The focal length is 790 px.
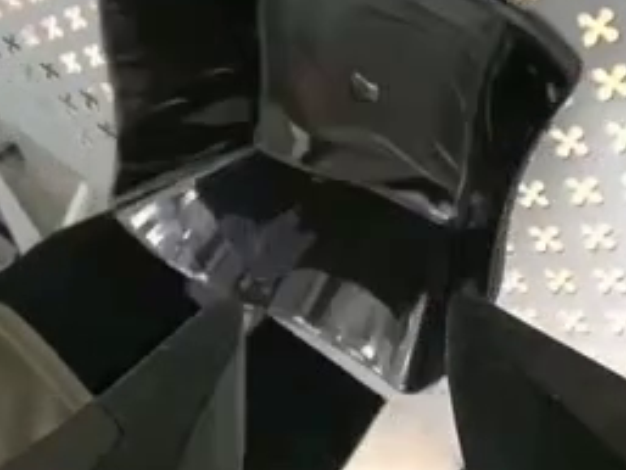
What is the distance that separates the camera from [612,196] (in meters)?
0.162

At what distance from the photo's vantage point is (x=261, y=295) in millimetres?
182

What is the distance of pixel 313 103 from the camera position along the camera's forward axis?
0.181 metres

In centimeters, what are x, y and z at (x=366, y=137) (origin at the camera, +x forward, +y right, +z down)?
(17.8, 1.2, -2.2)

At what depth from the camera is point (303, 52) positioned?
6.83 inches

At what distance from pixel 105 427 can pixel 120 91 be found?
0.355 feet

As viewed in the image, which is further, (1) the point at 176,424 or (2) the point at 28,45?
(2) the point at 28,45

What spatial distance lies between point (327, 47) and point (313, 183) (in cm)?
3.5

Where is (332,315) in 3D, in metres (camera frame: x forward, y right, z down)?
(0.176, 0.004, 0.017)

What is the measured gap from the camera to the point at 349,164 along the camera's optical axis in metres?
0.185

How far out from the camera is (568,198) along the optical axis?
0.167m

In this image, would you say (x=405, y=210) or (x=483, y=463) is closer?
(x=483, y=463)

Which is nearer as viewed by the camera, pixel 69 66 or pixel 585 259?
pixel 585 259

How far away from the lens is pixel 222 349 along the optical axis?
88 mm

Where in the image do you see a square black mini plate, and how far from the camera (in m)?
(330, 137), 0.184 m

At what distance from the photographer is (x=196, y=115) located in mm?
180

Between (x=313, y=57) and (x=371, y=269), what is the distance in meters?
0.049

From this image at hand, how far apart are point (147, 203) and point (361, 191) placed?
1.98 inches
